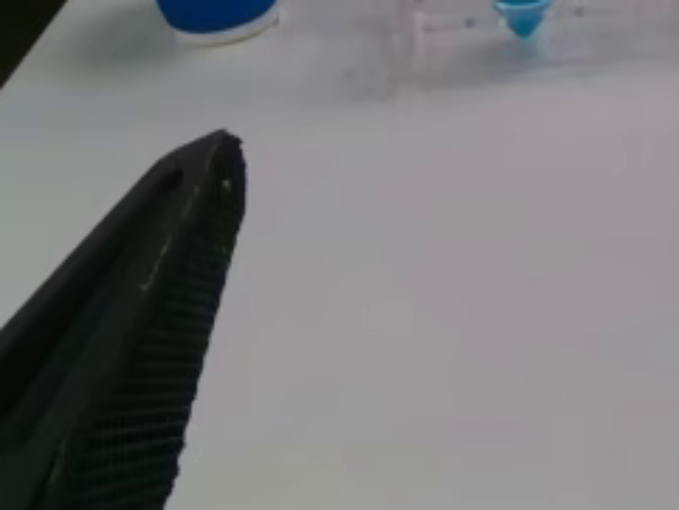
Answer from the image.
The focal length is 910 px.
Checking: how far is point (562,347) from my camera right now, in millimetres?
Around 286 mm.

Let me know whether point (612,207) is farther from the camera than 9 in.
Yes.

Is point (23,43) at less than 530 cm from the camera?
Yes.

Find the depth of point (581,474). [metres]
Around 0.252 m.

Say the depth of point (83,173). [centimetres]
Around 41.7 cm.

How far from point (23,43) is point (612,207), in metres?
Around 2.148 m.

